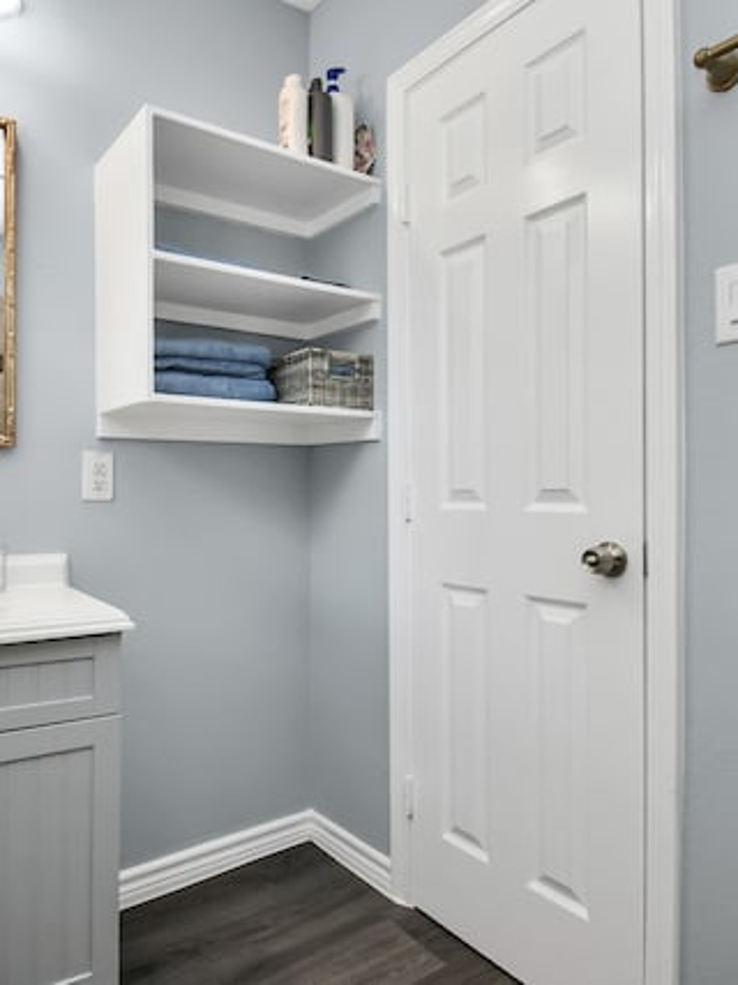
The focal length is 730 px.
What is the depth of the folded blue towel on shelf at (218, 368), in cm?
181.5
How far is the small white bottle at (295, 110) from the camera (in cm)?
193.1
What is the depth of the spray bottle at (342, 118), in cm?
196.7
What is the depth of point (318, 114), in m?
1.955
